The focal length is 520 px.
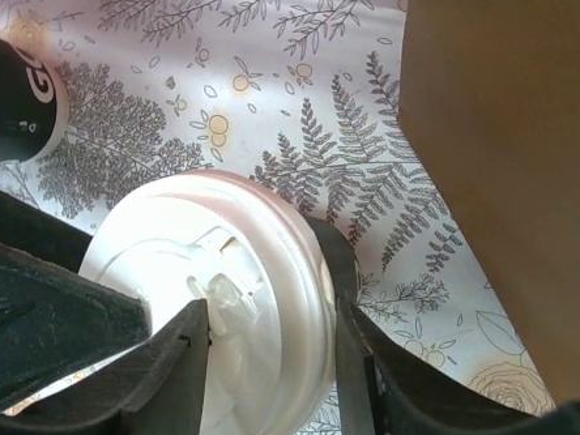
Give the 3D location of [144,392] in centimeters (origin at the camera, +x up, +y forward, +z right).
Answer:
(-2.8, 7.9, -2.3)

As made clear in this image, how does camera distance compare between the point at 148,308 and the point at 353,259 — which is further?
the point at 353,259

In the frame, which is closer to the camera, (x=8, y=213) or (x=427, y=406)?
(x=427, y=406)

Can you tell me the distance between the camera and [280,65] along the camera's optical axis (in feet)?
0.850

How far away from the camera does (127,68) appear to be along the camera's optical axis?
287 millimetres

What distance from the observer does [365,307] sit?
0.248m

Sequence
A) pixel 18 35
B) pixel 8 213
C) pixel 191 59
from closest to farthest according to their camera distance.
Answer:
pixel 8 213 < pixel 191 59 < pixel 18 35

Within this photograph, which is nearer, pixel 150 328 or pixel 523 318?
pixel 150 328

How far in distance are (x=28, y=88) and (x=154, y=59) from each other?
0.067 m

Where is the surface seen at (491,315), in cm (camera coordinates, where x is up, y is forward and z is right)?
(-4.4, 23.0, 9.0)

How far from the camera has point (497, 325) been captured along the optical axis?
0.751 feet

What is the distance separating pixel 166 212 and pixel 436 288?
0.452 ft

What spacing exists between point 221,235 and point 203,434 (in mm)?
62

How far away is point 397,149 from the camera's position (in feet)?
0.793

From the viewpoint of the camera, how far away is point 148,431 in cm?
7.2

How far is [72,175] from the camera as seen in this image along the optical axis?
0.988ft

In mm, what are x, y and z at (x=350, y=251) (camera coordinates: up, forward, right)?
(-16, 247, 29)

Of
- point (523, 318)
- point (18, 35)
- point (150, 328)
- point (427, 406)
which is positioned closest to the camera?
point (427, 406)

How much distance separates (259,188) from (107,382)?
85mm

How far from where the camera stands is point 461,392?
0.082m

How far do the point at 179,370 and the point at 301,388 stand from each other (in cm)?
6.1

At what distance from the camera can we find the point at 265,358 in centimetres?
14.4
